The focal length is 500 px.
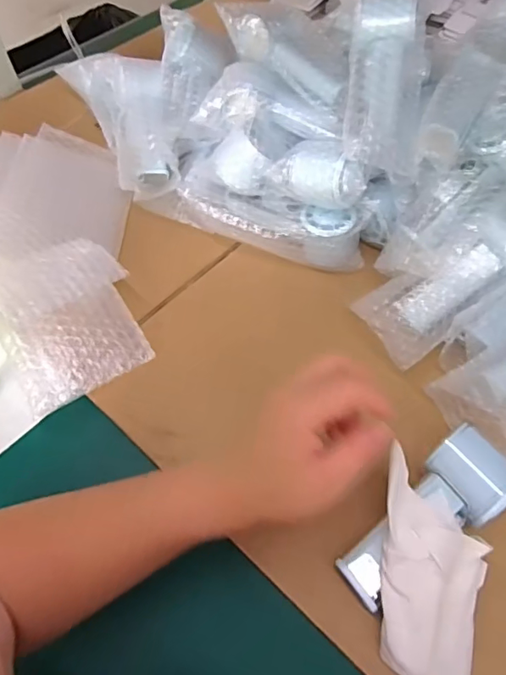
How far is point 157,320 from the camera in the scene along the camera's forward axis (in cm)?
50.9

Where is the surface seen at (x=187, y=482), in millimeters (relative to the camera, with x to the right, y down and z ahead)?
(-43, 96, 358)

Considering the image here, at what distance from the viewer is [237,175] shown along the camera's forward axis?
1.648ft

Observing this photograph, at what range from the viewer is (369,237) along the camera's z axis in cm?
54.3

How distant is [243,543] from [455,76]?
45.0cm

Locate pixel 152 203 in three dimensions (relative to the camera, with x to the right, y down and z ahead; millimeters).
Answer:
(-113, -155, 564)

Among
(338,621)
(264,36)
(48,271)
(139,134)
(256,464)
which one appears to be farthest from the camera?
(139,134)

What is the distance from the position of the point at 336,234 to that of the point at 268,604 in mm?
320

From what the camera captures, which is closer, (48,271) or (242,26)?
(48,271)

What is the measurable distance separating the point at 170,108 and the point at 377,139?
0.845 ft

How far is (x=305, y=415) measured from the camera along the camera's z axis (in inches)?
13.03

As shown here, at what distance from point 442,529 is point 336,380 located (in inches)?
5.33

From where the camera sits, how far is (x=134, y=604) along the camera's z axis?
15.05 inches

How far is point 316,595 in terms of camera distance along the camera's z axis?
1.277 feet

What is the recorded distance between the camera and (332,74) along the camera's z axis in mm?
474

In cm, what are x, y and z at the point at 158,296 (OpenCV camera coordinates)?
(-9.6, -4.6, 52.4)

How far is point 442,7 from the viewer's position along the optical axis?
68.5cm

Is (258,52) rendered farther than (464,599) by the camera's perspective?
Yes

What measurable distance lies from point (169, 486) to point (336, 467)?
11.6 cm

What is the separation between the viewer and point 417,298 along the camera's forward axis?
428 mm

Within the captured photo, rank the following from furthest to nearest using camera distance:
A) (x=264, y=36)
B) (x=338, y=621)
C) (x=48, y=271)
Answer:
(x=264, y=36)
(x=48, y=271)
(x=338, y=621)

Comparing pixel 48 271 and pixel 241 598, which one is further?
pixel 48 271

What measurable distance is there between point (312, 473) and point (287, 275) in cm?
23.4
